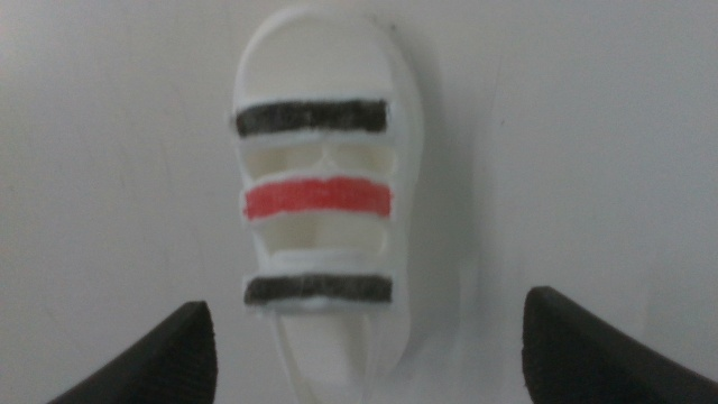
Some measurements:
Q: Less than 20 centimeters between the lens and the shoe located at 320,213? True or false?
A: true
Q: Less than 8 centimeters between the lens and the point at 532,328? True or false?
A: false
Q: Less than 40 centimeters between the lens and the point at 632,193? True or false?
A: true
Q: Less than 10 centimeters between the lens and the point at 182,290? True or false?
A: false
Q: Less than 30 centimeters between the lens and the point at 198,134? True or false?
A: true
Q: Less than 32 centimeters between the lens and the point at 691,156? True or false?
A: true
